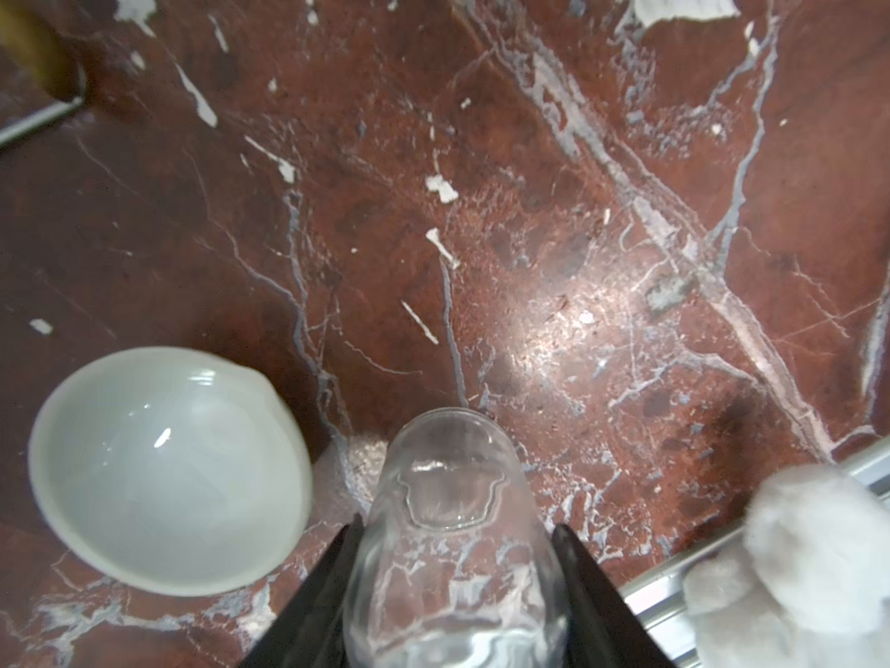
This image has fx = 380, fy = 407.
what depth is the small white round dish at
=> Estimated at 10.4 centimetres.
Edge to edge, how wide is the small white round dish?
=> Around 6.7 centimetres, I'd say.
